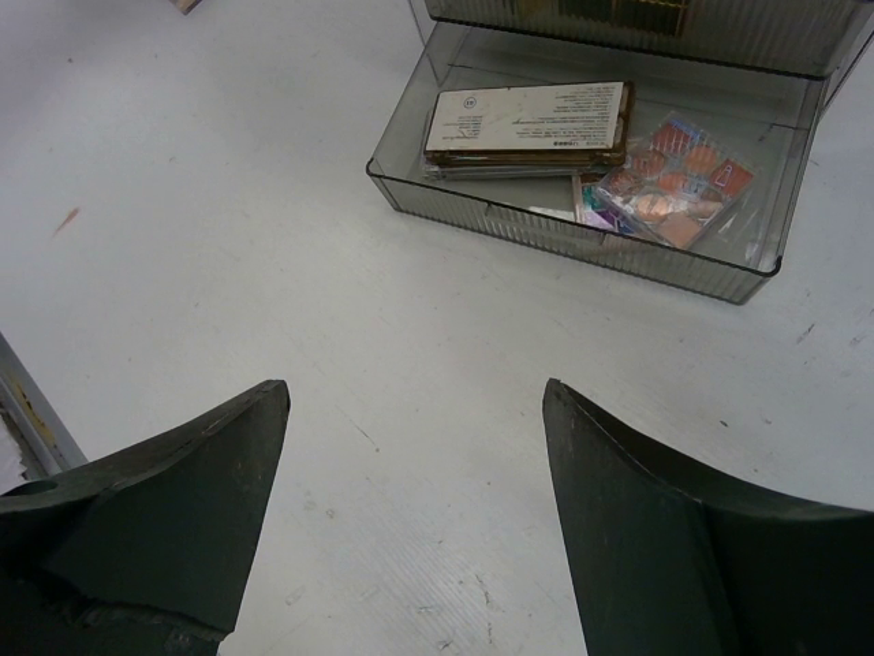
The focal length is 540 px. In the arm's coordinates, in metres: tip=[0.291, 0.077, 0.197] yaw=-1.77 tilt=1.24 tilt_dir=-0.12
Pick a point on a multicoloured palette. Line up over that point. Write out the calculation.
Multicoloured palette: at (669, 178)
Where the gripper would land: (494, 466)
Offset right in the picture ≈ 0.113 m
Offset up in the picture ≈ 0.161 m
Picture right, in the arm's axes = (cos(yaw), sin(yaw)) = (cos(-1.77), sin(-1.77)) = (-0.198, -0.980)
Picture up, in the arm's axes = (-sin(yaw), cos(yaw)) = (0.980, -0.198)
Move = offset right · picture right + offset up · picture up = 0.113 · (-0.198, -0.980) + 0.161 · (0.980, -0.198) = (0.135, -0.143) m
Target = tip + move = (0.291, 0.077) + (0.135, -0.143) = (0.426, -0.066) m
Length of the move = √(0.135² + (-0.143)²) = 0.197 m
Lined up before the move (within 0.02 m)? 0.197 ≥ 0.02, so no
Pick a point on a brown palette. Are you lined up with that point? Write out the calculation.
Brown palette: at (527, 123)
Where the gripper would land: (494, 466)
Offset right in the picture ≈ 0.033 m
Offset up in the picture ≈ 0.204 m
Picture right, in the arm's axes = (cos(yaw), sin(yaw)) = (cos(-1.77), sin(-1.77)) = (-0.198, -0.980)
Picture up, in the arm's axes = (-sin(yaw), cos(yaw)) = (0.980, -0.198)
Move = offset right · picture right + offset up · picture up = 0.033 · (-0.198, -0.980) + 0.204 · (0.980, -0.198) = (0.193, -0.073) m
Target = tip + move = (0.291, 0.077) + (0.193, -0.073) = (0.484, 0.004) m
Length of the move = √(0.193² + (-0.073)²) = 0.206 m
Lined up (within 0.02 m)? 0.206 ≥ 0.02, so no
